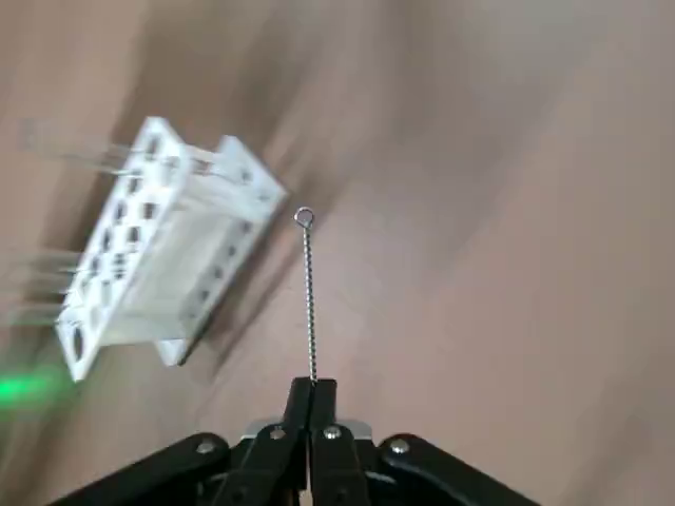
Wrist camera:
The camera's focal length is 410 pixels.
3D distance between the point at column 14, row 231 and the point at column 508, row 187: 888 millimetres.
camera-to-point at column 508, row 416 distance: 228 millimetres.
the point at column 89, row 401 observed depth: 521 millimetres.
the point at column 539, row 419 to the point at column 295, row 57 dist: 330 millimetres.
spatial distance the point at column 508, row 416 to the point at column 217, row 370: 257 millimetres.
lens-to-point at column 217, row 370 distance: 379 millimetres.
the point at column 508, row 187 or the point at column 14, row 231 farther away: The point at column 14, row 231.
